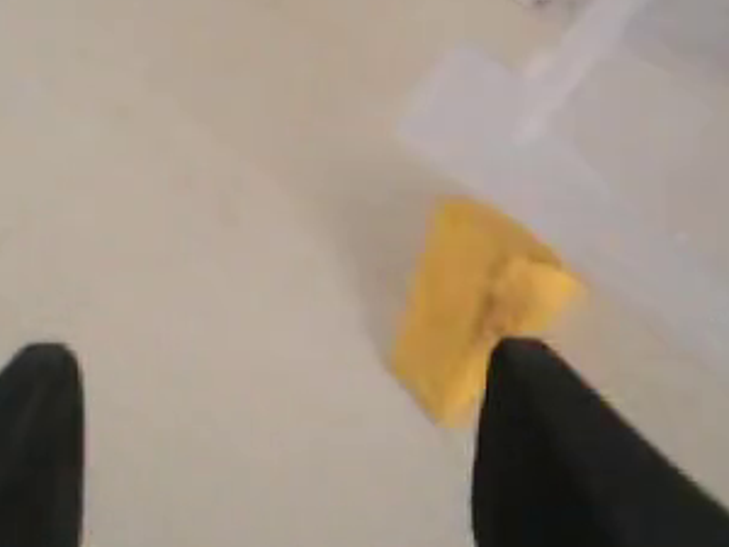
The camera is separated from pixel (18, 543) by 10.2 cm.
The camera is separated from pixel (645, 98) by 43.6 cm.
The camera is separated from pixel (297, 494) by 42.6 cm.
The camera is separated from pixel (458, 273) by 39.5 cm.
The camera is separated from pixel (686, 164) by 41.5 cm.
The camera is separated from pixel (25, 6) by 67.9 cm.
